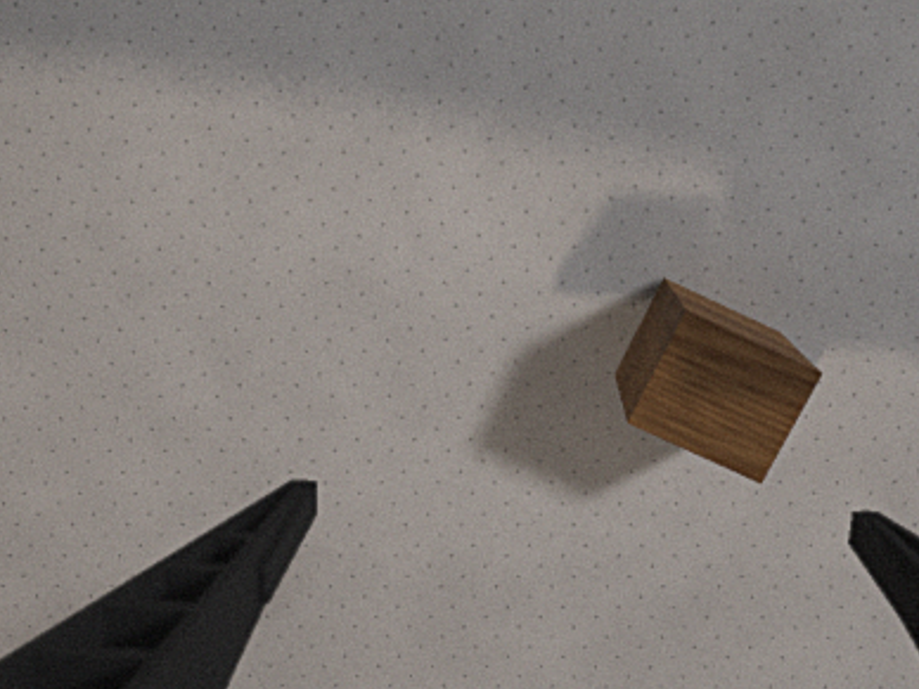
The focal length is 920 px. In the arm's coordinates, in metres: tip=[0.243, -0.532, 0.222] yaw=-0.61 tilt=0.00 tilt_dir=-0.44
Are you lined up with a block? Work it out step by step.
Block: pixel (714, 382)
Going straight down, the gripper lands at: (563, 325)
Offset right in the image ≈ 0.040 m
Offset up in the image ≈ -0.003 m
Image right, in the arm's axes = (cos(yaw), sin(yaw)) = (cos(-0.61), sin(-0.61)) = (0.820, -0.573)
Image up, in the arm's axes = (-sin(yaw), cos(yaw)) = (0.573, 0.820)
Move = offset right × image right + offset up × image up = 0.040 × (0.820, -0.573) + (-0.003) × (0.573, 0.820) = (0.031, -0.025) m
New position = tip + move = (0.243, -0.532) + (0.031, -0.025) = (0.274, -0.557) m
Distance to move = √(0.031² + (-0.025)²) = 0.040 m
Lined up (within 0.02 m)? 0.040 ≥ 0.02, so no
